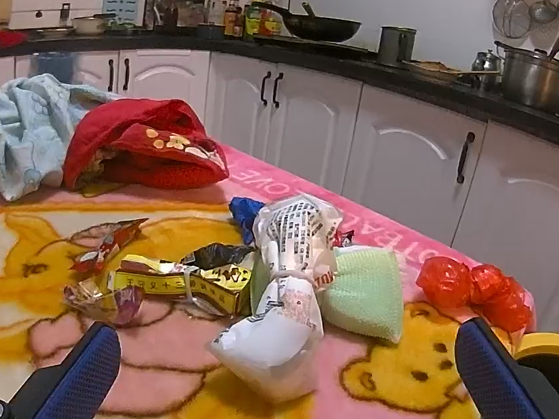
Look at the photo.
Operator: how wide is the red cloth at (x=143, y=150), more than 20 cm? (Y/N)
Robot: N
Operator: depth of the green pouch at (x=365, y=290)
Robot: 33.8 cm
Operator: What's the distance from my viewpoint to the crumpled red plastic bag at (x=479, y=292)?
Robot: 36.8 cm
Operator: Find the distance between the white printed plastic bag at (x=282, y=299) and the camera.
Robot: 26.6 cm
